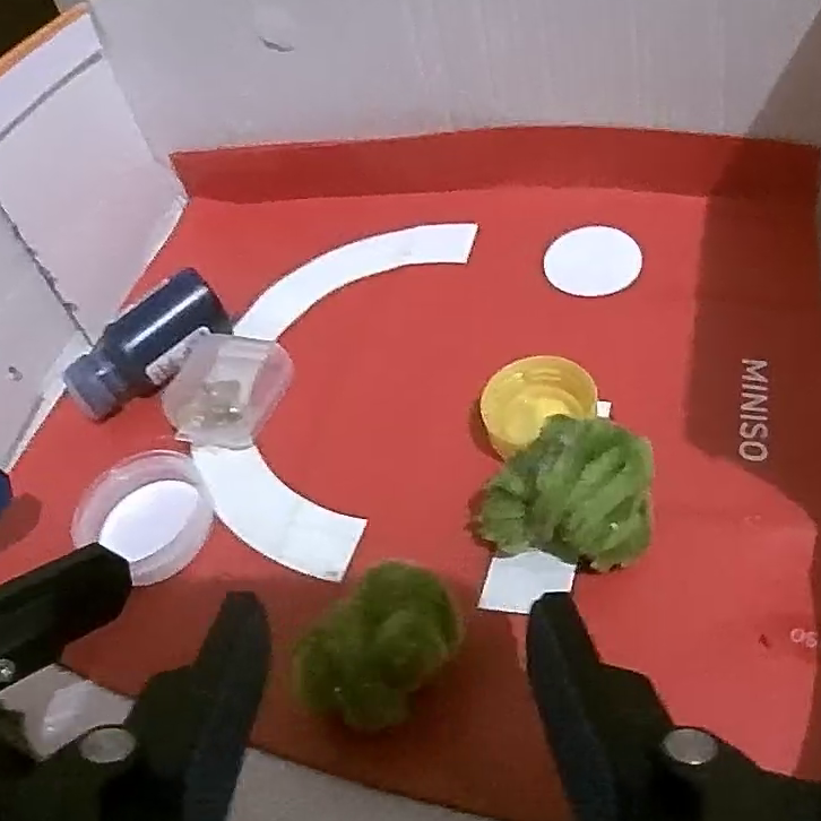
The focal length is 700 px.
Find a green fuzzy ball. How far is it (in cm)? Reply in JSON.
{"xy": [382, 663], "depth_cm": 12.8}
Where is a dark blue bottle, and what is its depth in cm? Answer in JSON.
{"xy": [150, 346], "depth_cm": 21.5}
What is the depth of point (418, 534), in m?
0.17
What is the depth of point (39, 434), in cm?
23.1
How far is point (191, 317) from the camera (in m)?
0.22
